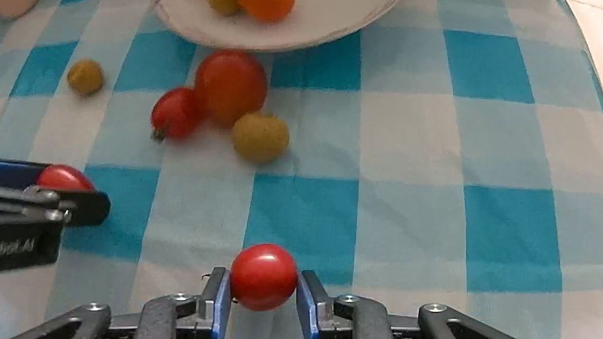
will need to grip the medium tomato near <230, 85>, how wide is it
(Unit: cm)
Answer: 3.9
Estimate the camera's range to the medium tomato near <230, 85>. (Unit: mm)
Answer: 206
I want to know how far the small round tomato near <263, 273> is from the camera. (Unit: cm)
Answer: 13.6
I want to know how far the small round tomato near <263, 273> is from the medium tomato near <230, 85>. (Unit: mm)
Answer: 111
